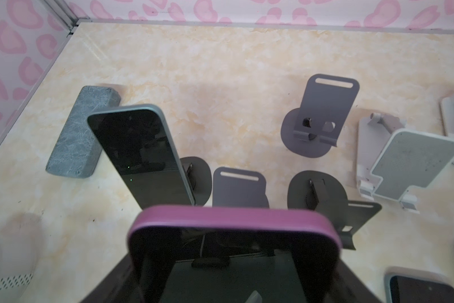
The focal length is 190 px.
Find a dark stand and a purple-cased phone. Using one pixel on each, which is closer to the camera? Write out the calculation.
Dark stand: at (318, 193), depth ≈ 25.8 cm
Purple-cased phone: at (164, 215), depth ≈ 6.1 cm
Compare the depths: 6.1 < 25.8
Closer to the camera: purple-cased phone
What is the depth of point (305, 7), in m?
0.406
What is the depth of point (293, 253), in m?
0.066
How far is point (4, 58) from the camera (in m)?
0.440
